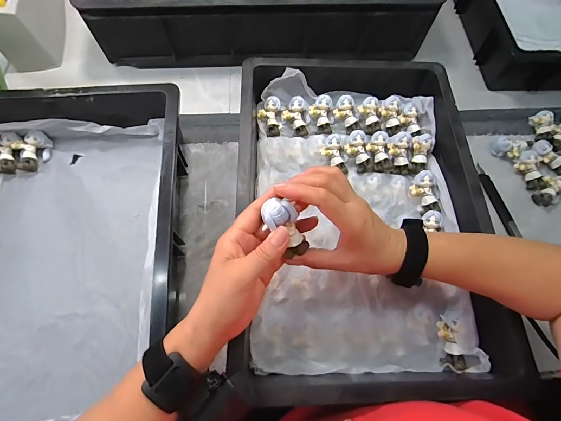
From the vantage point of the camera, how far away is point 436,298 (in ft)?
1.26

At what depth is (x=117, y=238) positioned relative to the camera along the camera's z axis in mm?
423

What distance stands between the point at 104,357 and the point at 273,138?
1.200 feet

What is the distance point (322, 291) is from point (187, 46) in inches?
17.86

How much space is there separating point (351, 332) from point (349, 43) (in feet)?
1.59

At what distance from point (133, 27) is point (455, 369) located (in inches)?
25.33

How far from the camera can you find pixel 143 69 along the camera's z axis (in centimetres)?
55.6

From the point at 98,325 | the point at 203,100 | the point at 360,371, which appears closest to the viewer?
the point at 360,371

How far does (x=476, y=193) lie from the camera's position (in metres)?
0.38

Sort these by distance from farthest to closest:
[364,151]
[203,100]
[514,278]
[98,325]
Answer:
[203,100] > [364,151] > [98,325] > [514,278]

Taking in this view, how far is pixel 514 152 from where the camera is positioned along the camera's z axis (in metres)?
0.47

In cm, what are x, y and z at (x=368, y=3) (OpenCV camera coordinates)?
(14.1, -33.1, 47.6)

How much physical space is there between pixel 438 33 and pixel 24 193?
0.78m

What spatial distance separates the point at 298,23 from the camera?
0.51 meters

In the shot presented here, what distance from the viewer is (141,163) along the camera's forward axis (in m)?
0.47

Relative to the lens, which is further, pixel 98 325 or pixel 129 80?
pixel 129 80

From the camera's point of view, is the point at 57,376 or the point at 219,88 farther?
the point at 219,88

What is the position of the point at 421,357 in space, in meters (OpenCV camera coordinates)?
(0.169, 0.176, 0.358)

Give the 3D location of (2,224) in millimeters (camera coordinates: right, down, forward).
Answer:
(-382, 20, 431)

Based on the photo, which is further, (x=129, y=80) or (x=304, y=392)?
(x=129, y=80)

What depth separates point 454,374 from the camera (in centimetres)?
32.7

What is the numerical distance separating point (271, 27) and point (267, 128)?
180 millimetres

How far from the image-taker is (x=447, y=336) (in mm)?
349
